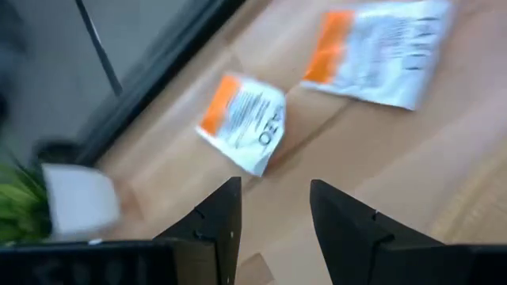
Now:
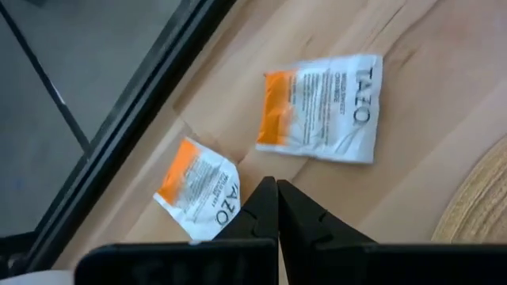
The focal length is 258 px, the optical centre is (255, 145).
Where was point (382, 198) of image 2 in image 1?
[417, 144]
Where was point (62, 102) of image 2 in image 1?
[99, 42]
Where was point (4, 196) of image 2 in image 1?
[39, 124]
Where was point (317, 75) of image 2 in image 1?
[377, 18]
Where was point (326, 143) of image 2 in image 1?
[373, 86]
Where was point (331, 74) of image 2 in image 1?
[394, 17]
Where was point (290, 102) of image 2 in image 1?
[344, 42]
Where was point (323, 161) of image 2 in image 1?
[366, 103]
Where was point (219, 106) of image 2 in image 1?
[271, 42]
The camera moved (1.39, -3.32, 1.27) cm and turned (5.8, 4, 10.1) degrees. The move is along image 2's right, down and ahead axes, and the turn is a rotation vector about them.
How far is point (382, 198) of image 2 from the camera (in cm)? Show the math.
Match in image 1: (417, 144)
Lens distortion: small
With the camera's turn undone = (417, 144) rotated by (-5.8, -4, -10.1) degrees = (393, 144)
Parallax in y = 144 - 198 = -54 px
Pixels from centre = 144 - 145 = -1 px
Depth = (focal length × move down - pixels from centre × move ahead) / parallax = (258 × (-3.32) - (-1) × 1.27) / (-54) = (-856.56 - (-1.27)) / (-54) = -855.29 / (-54) = 15.8 cm
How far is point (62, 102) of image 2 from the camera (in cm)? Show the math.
Match in image 1: (99, 42)
Lens distortion: small
With the camera's turn undone = (99, 42) rotated by (-5.8, -4, -10.1) degrees = (65, 98)
Parallax in y = 98 - 102 = -4 px, too small to triangulate
Depth ≈ 183.9 cm
